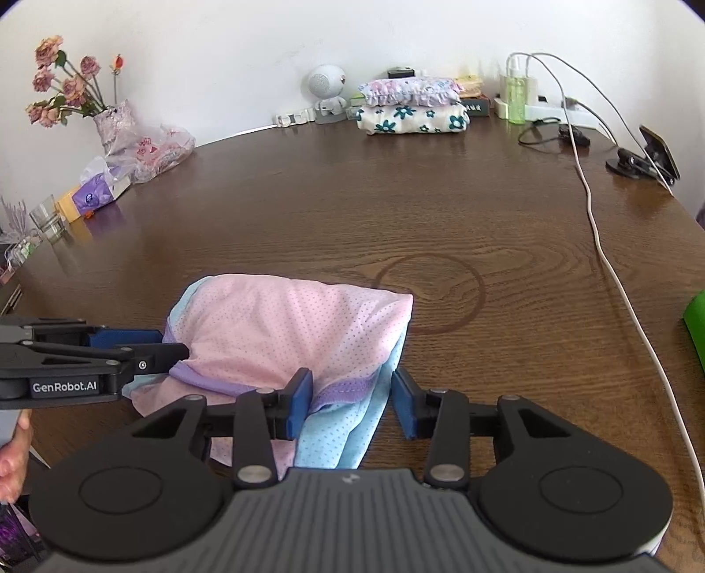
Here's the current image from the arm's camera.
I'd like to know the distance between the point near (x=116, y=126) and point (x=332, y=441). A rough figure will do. 106 cm
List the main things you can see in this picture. There are black grippers with blue tips, a pink and blue cloth, a wooden table, pink flowers, a tissue pack, a small white fan, folded patterned fabrics, a green bottle, white cables and a black stand.
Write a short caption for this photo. Robot grippers at a dark wooden table with a folded pink and light blue cloth on it.
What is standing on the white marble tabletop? The tabletop is dark brown wood, not white marble.
